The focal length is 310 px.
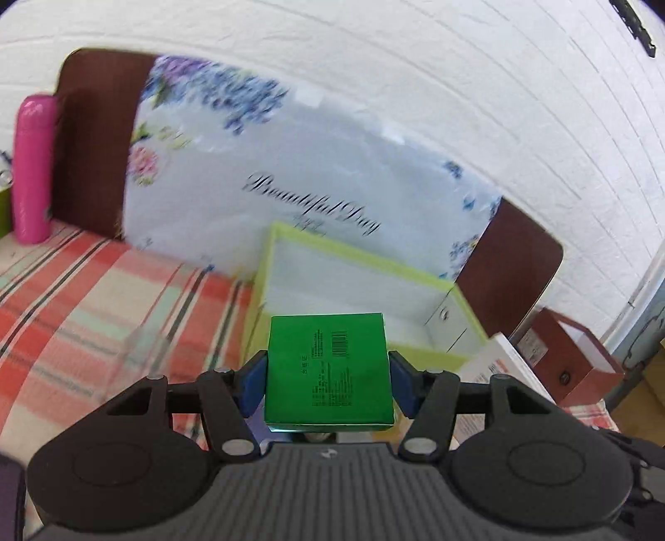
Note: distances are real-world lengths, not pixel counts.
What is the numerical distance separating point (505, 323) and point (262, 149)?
504mm

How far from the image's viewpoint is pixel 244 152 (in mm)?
319

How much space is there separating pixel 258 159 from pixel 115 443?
12.91 inches

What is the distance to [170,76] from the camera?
259 mm

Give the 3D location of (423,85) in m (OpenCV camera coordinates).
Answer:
(0.116, -0.242, 0.311)

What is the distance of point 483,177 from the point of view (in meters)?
0.383

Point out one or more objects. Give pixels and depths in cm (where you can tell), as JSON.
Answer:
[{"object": "pink bottle", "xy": [31, 167]}, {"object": "brown open box", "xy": [573, 362], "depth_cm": 41.7}, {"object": "clear plastic cup", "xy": [141, 354]}, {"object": "open lime-green box", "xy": [449, 287], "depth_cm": 43.8}, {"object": "green box", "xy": [328, 371], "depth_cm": 13.3}, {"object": "red plaid tablecloth", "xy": [83, 291], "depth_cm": 25.9}]

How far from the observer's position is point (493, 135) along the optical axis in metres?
0.350

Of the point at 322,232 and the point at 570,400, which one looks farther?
the point at 570,400

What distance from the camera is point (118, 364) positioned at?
0.223m

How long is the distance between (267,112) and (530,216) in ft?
1.383

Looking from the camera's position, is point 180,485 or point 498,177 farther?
point 498,177

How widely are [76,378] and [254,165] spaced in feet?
0.945

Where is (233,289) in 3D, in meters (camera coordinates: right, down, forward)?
(-0.120, 0.010, 0.380)

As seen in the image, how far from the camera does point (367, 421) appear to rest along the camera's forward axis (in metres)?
0.119

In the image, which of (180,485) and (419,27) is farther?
(419,27)

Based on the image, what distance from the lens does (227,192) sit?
34.3 cm

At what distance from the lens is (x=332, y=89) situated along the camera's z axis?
311 mm
